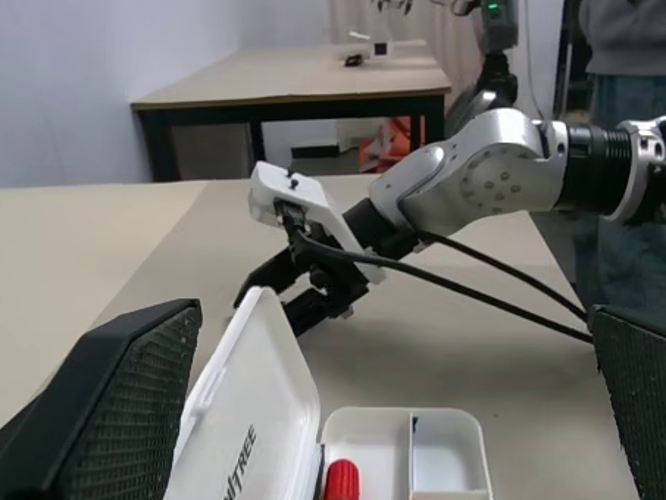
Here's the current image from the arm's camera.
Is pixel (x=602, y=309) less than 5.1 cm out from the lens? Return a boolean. False
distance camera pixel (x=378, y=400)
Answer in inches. 13.5 in.
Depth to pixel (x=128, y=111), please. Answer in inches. 51.0 in, roughly.
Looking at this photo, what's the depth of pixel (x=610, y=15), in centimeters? That's 114.0 cm.
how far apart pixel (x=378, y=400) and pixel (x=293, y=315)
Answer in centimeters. The distance is about 9.1 cm.
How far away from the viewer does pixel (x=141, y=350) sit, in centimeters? Somewhere near 7.6 cm.
